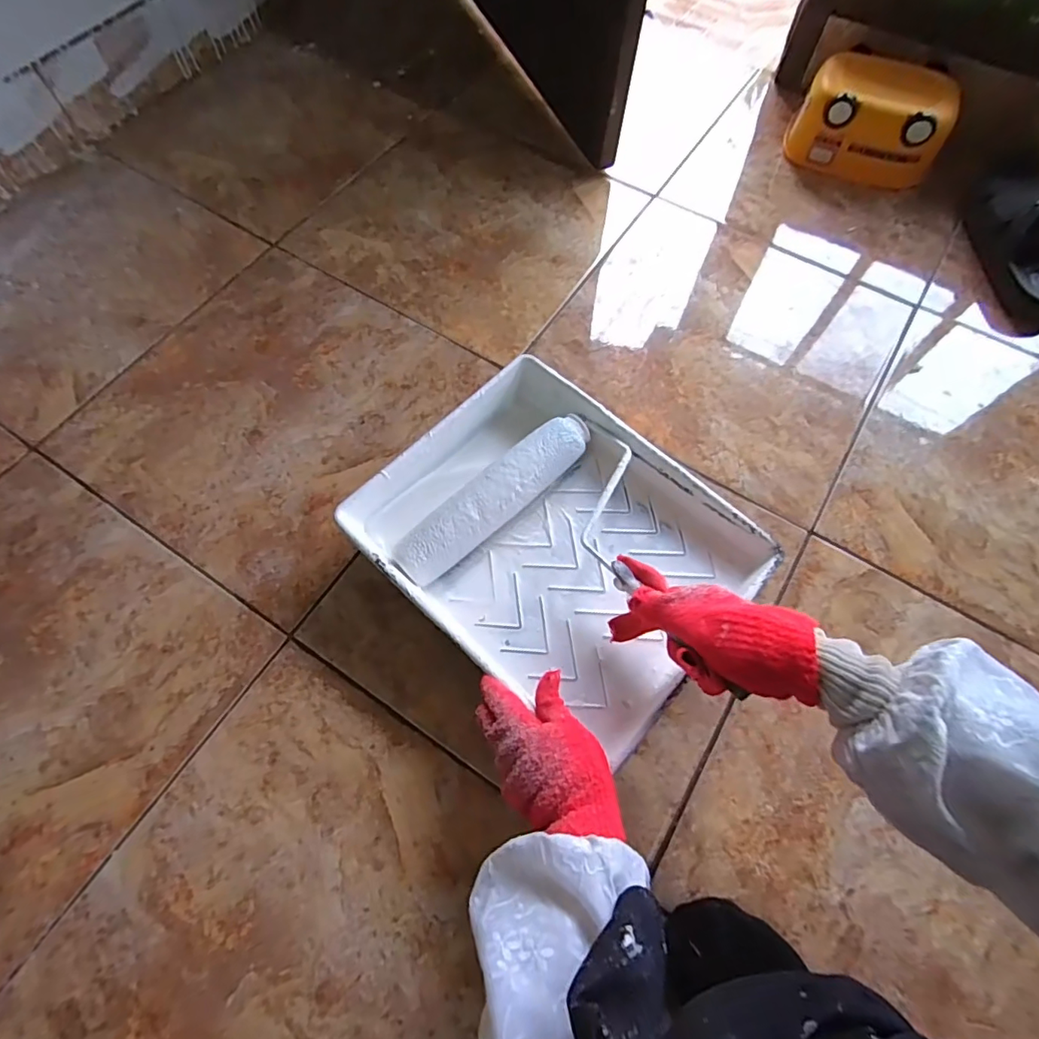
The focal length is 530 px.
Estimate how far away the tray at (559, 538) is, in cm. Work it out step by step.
Edges: (393, 459), (680, 684)
True span ≈ 36.9 cm
Span in the image = √((680 − 393)² + (684 − 459)²) = 365 px
Depth = focal length × true span / span in the image = 530 × 36.9 / 365 = 53.6 cm
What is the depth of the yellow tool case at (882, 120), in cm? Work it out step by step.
Edges: (804, 97), (945, 141)
True span ≈ 22.4 cm
Span in the image = √((945 − 804)² + (141 − 97)²) = 148 px
Depth = focal length × true span / span in the image = 530 × 22.4 / 148 = 80.2 cm
